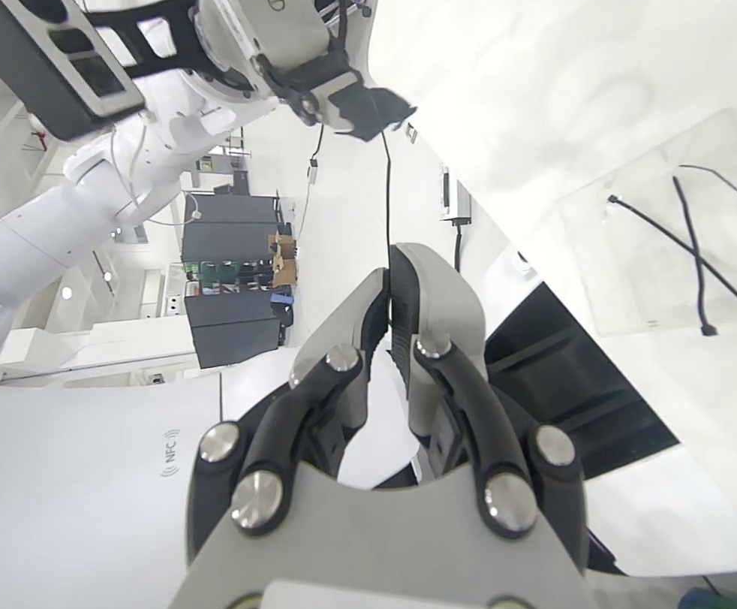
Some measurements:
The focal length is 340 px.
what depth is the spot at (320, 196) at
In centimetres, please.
346.9 centimetres

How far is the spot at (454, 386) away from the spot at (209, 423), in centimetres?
33.1 centimetres

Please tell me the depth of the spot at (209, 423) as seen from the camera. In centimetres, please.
34.4 centimetres

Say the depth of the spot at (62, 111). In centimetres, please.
14.2 centimetres

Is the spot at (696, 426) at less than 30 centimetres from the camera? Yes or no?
yes

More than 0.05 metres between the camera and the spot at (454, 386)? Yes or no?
yes

